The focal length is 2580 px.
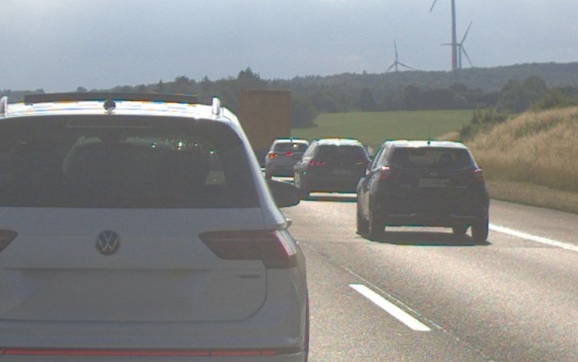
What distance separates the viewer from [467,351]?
17877 mm

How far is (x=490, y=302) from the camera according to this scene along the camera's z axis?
75.7ft

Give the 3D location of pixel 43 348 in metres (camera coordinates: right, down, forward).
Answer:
(-1.02, 0.69, 10.67)

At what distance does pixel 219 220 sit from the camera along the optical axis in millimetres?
10805

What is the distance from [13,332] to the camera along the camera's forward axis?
10976mm

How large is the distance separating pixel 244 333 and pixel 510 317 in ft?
33.7

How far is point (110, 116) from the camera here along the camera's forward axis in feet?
36.6

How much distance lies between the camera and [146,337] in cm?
1097

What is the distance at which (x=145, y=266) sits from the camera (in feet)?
36.1

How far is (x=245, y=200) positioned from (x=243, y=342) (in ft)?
1.94

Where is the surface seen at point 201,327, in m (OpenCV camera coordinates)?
(-0.37, 0.61, 10.77)

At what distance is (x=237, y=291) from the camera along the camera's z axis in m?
10.8

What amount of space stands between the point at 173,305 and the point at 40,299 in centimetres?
56

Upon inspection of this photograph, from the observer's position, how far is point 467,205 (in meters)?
37.3

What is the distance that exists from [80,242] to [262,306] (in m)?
0.81

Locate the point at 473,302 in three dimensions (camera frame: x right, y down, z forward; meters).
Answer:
(1.64, 1.07, 23.10)

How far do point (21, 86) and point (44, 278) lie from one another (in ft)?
2.62
